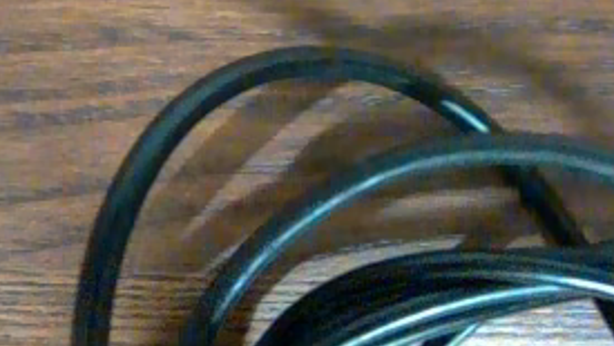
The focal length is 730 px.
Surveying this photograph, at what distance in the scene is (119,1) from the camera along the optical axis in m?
0.089

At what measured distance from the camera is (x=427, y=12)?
0.328 feet

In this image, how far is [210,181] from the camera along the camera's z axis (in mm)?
95

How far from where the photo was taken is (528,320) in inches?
4.19

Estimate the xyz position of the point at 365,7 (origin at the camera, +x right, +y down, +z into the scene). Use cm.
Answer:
(0.7, -2.2, 9.7)

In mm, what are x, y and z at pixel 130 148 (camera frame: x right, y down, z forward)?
(-23, -3, 91)

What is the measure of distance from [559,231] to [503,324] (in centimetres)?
1.5

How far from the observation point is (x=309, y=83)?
0.097 metres

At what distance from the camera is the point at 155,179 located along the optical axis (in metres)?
0.091

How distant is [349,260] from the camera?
101mm

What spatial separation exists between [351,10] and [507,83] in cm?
2.4

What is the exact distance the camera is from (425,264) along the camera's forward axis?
0.095m

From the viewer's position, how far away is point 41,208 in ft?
0.293

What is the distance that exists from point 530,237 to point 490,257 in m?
0.015

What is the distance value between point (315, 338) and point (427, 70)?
0.126ft

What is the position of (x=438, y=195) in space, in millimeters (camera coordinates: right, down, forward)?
(18, 3, 103)

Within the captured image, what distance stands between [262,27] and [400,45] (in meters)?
0.019
